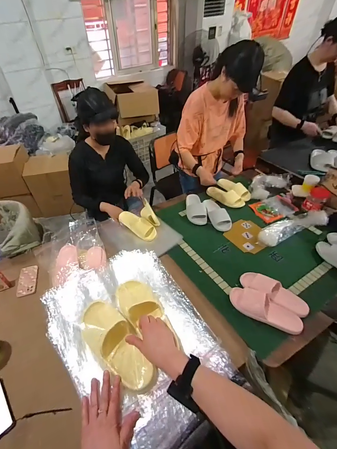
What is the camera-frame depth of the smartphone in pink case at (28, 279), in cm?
104.0
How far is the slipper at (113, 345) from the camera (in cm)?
54.3
